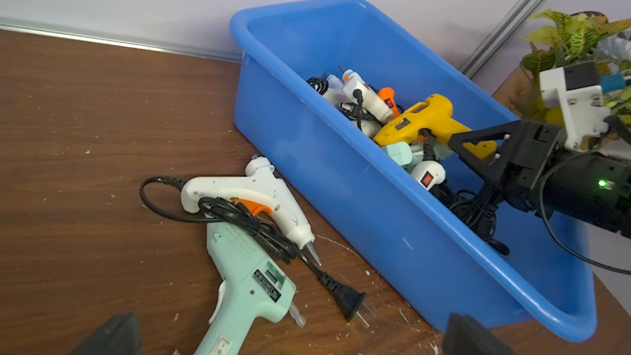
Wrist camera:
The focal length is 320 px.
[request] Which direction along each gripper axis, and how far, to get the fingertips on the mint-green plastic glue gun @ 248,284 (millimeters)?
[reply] 30 left, 129 down and 121 forward
